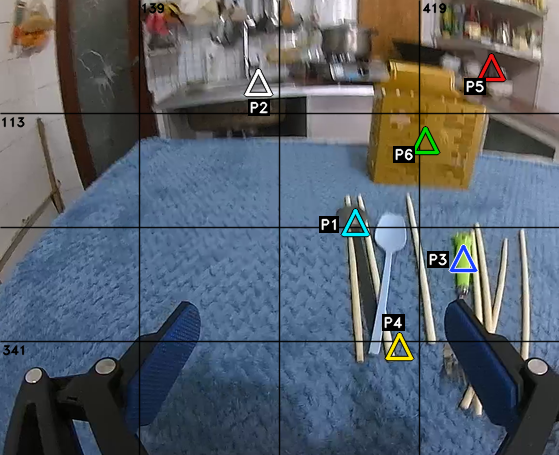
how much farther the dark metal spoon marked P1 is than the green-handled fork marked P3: 64 mm
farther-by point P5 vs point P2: 238 mm
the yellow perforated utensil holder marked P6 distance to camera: 350 mm
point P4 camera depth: 192 mm
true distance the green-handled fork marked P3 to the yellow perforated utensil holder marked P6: 179 mm
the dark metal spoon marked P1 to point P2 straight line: 1158 mm
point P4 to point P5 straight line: 2257 mm
